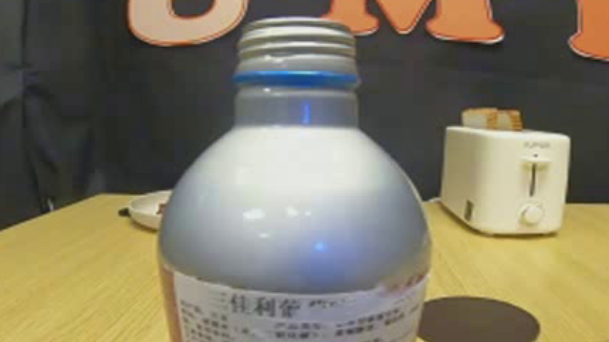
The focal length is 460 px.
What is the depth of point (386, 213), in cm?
9.7
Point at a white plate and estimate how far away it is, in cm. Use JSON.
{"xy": [142, 219], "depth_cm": 62.0}
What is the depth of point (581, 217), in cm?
64.1
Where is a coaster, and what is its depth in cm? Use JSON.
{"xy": [470, 325], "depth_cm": 32.1}
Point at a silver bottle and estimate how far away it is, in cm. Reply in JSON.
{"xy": [294, 233], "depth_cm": 9.1}
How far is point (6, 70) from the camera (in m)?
0.935
